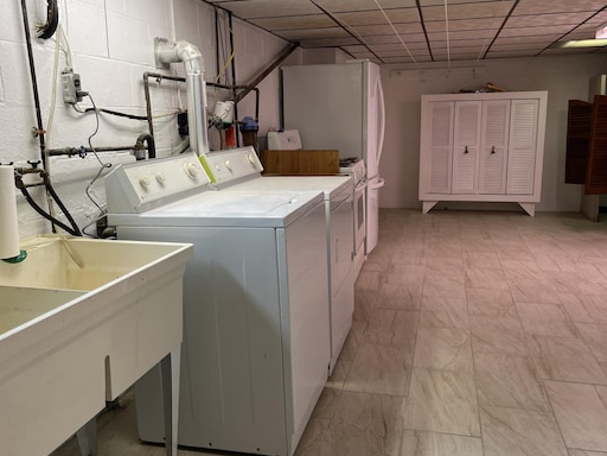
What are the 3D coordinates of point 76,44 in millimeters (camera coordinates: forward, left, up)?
(2108, 895, 723)

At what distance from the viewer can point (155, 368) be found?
7.00 feet

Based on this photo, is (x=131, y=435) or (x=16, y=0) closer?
(x=16, y=0)

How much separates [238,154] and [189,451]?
5.38 feet

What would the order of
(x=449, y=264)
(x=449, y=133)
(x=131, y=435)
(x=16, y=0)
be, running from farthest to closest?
(x=449, y=133) → (x=449, y=264) → (x=131, y=435) → (x=16, y=0)

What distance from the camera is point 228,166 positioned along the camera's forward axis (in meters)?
2.89

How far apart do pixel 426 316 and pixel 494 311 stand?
0.46 meters

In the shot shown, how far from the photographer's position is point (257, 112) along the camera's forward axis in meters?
4.16

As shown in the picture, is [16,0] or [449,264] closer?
[16,0]

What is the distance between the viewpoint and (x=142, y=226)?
1.98 meters

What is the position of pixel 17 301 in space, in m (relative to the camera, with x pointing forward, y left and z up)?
(1.42, 0.76, -0.19)

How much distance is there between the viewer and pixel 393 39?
499cm

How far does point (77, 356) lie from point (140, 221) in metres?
0.81

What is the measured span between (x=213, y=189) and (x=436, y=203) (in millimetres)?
5339

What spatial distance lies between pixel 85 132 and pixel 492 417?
2.08m

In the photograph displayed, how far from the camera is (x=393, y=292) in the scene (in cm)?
398

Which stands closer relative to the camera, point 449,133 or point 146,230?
point 146,230

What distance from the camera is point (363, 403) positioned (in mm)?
2449

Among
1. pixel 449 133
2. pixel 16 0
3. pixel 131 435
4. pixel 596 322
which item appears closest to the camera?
pixel 16 0

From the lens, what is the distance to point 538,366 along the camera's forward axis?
2761mm

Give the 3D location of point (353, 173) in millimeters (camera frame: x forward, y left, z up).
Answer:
(3537, -331, 355)

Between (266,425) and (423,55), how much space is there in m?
5.26

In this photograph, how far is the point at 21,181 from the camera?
5.98 feet
